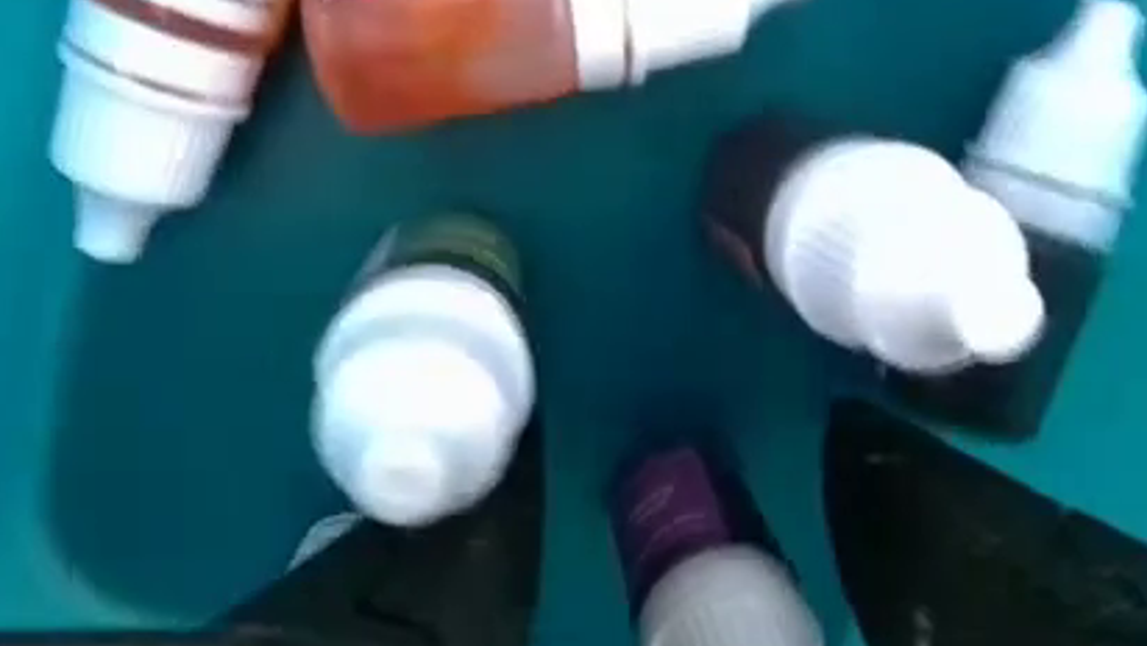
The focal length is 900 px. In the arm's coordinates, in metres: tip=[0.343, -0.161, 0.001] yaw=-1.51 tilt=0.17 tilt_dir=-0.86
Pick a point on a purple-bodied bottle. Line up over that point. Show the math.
Purple-bodied bottle: pixel (702, 577)
Going straight down, the gripper lands at: (675, 425)
Offset right in the picture: about -0.004 m
Offset up in the picture: about -0.002 m
Picture right, in the arm's axes = (cos(yaw), sin(yaw)) = (cos(-1.51), sin(-1.51)) = (0.061, -0.998)
Picture up, in the arm's axes = (-sin(yaw), cos(yaw)) = (0.998, 0.061)
Move = offset right * picture right + offset up * picture up = -0.004 * (0.061, -0.998) + (-0.002) * (0.998, 0.061) = (-0.002, 0.004) m
Goal = tip + move = (0.343, -0.161) + (-0.002, 0.004) = (0.341, -0.157) m
Length of the move = sqrt((-0.002)^2 + 0.004^2) = 0.004 m
Already lined up (within 0.02 m)? 0.004 < 0.02, so yes
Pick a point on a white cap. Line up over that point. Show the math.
White cap: pixel (424, 377)
Going straight down, the gripper lands at: (675, 425)
Offset right in the picture: about -0.028 m
Offset up in the picture: about 0.022 m
Picture right, in the arm's axes = (cos(yaw), sin(yaw)) = (cos(-1.51), sin(-1.51)) = (0.061, -0.998)
Picture up, in the arm's axes = (-sin(yaw), cos(yaw)) = (0.998, 0.061)
Move = offset right * picture right + offset up * picture up = -0.028 * (0.061, -0.998) + 0.022 * (0.998, 0.061) = (0.020, 0.029) m
Goal = tip + move = (0.343, -0.161) + (0.020, 0.029) = (0.363, -0.132) m
Length of the move = sqrt(0.020^2 + 0.029^2) = 0.035 m
Already lined up (within 0.02 m)? 0.035 >= 0.02, so no
